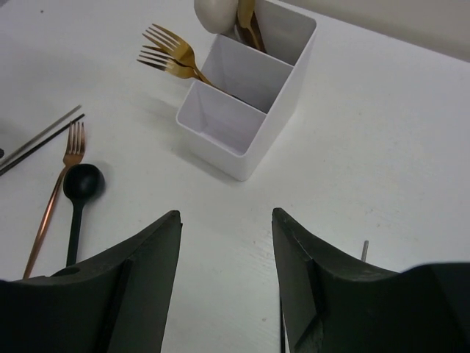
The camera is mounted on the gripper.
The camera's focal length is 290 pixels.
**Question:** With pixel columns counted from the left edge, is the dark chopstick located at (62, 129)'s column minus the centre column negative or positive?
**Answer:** negative

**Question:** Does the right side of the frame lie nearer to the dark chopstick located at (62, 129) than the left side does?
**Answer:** no

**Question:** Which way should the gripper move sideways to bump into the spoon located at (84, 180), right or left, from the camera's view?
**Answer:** left

